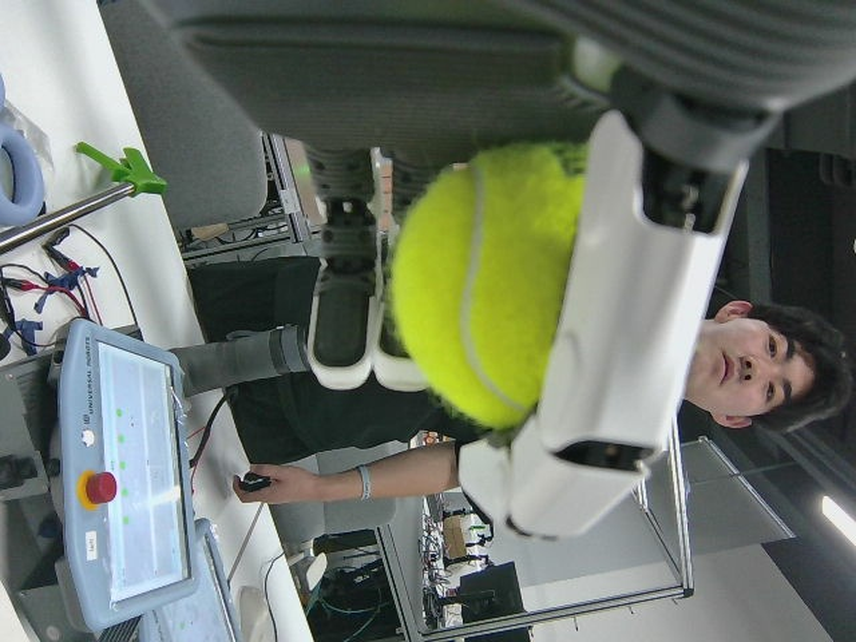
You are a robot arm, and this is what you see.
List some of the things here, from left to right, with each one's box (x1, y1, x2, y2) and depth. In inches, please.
metal rod: [0, 182, 135, 254], 22.2 in
green plastic clamp: [75, 142, 167, 197], 35.7 in
grey office chair: [100, 0, 268, 230], 50.1 in

